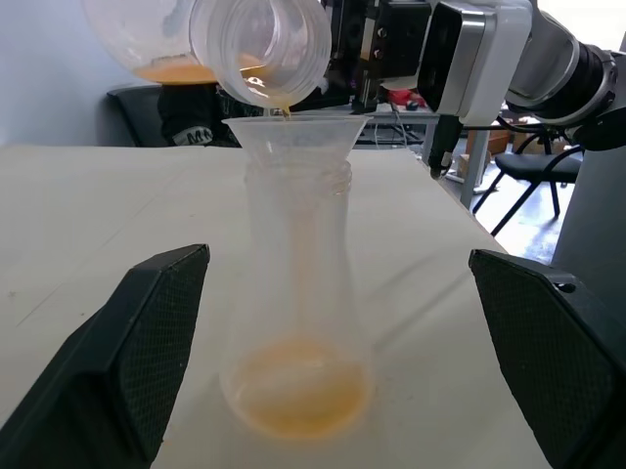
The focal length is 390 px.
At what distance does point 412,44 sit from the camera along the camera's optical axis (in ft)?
0.564

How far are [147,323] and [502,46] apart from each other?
0.579 feet

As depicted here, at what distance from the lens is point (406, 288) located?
312mm

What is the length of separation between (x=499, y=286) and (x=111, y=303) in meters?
0.081

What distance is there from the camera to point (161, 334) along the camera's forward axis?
71 mm

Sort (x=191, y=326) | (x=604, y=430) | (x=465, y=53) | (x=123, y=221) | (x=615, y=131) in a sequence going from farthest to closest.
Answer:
1. (x=123, y=221)
2. (x=615, y=131)
3. (x=465, y=53)
4. (x=191, y=326)
5. (x=604, y=430)

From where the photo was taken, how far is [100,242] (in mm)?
381

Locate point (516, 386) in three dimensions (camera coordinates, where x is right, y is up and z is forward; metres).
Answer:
(0.044, -0.033, 0.082)

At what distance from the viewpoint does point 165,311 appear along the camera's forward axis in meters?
0.072

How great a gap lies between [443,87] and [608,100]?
18.7cm

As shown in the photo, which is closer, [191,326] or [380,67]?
[191,326]

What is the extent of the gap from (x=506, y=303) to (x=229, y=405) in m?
0.164

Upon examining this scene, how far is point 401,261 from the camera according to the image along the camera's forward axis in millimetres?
351

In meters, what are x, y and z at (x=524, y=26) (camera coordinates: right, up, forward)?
(0.090, 0.088, 0.161)

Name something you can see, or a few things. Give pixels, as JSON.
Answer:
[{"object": "funnel", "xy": [293, 142]}, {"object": "bottle", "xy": [298, 293]}, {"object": "black chair", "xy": [533, 166]}]

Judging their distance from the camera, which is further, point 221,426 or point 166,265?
point 221,426

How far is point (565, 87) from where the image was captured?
0.268 metres

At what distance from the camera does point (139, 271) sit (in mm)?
77
